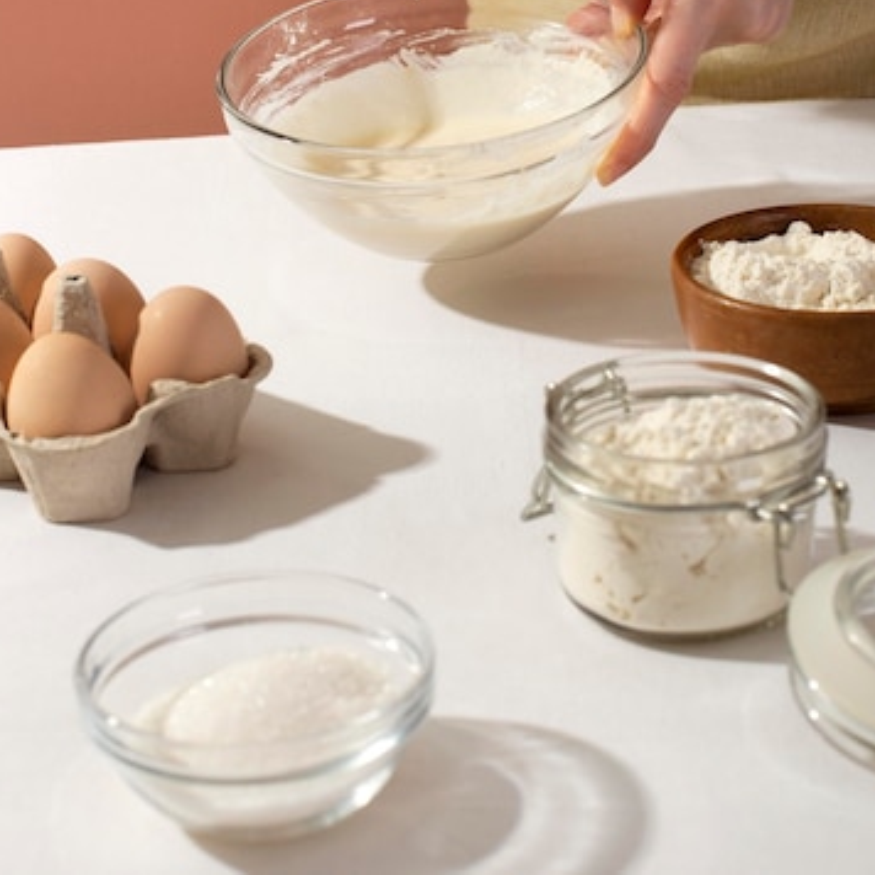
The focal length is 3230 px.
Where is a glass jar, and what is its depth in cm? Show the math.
Location: (684, 490)
Edges: (532, 497), (839, 482)
Apparent span = √((839 - 532)² + (497 - 482)²) = 307 px
True span ≈ 10.9 cm
Depth = focal length · true span / apparent span = 3230 · 10.9 / 307 = 114.7 cm
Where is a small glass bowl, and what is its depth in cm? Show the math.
Location: (256, 699)
Edges: (82, 711), (431, 684)
Apparent span = √((431 - 82)² + (711 - 684)²) = 350 px
True span ≈ 11.7 cm
Depth = focal length · true span / apparent span = 3230 · 11.7 / 350 = 108.0 cm
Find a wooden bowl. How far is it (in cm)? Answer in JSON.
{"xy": [844, 335], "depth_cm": 126.0}
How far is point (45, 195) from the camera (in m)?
1.519
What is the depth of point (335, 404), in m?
1.316
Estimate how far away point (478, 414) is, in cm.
130.3
